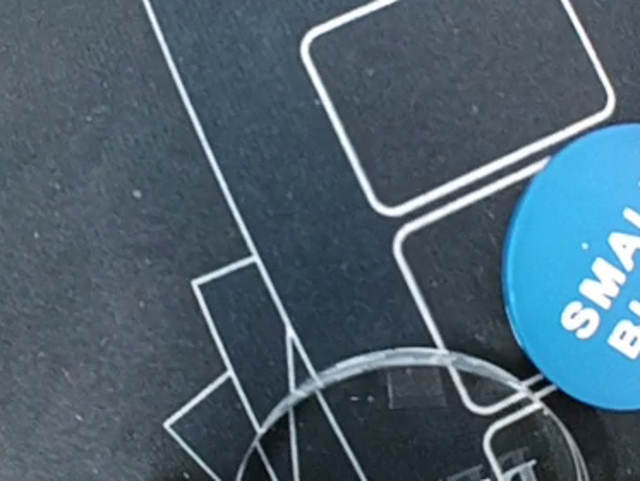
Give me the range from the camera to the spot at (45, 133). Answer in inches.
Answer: 3.8 inches
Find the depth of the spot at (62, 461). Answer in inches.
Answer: 3.9 inches
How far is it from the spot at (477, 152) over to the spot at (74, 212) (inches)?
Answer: 2.7 inches
